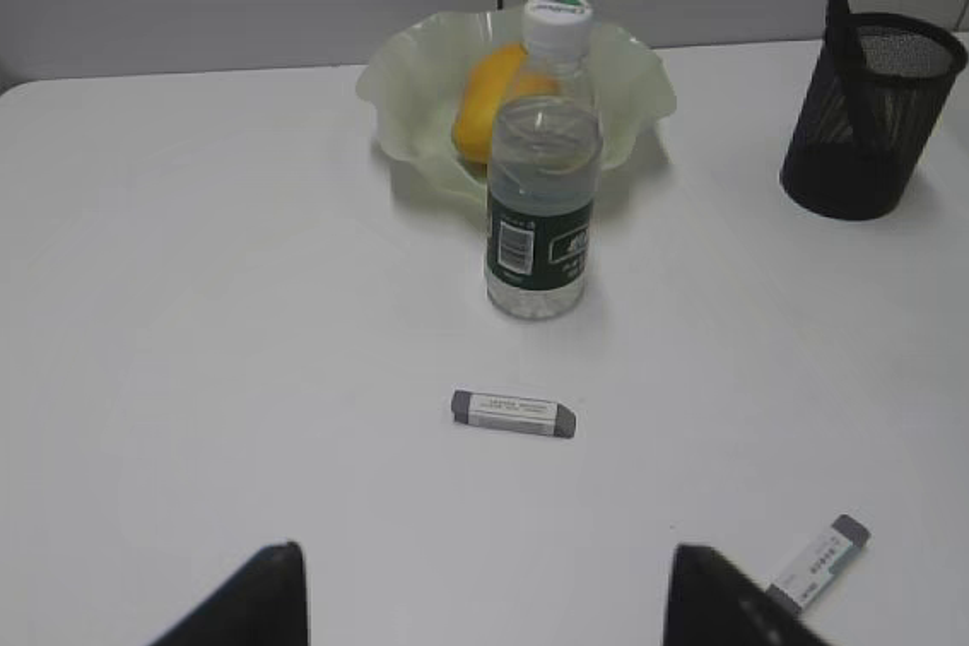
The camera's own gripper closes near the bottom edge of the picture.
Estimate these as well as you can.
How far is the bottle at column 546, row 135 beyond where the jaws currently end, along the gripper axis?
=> about 32.7 centimetres
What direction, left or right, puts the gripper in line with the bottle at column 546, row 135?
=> right
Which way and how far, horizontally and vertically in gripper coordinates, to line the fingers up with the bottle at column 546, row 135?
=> right 3.4 centimetres; up 3.9 centimetres
